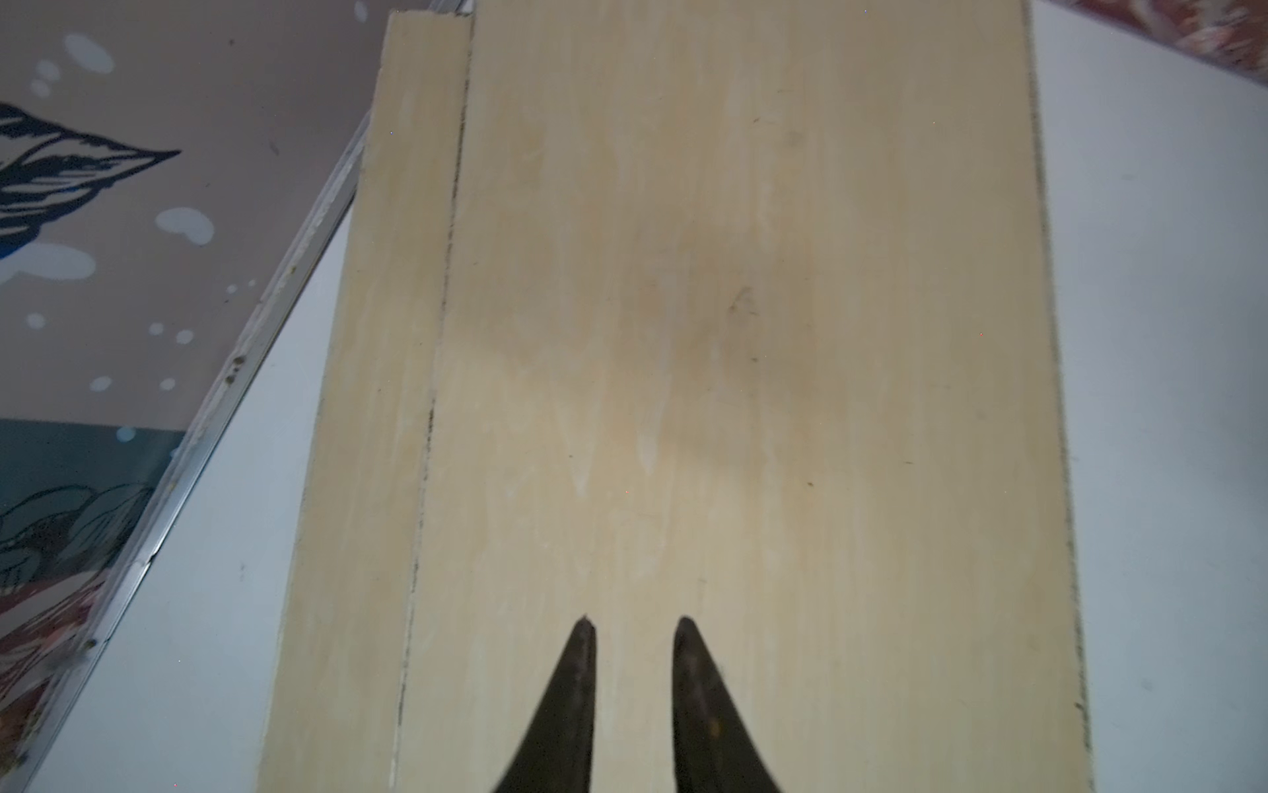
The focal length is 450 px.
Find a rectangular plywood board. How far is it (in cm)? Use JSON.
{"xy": [337, 689], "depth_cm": 21.0}
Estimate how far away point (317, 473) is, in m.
0.221
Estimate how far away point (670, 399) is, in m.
0.216
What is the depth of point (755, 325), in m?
0.219
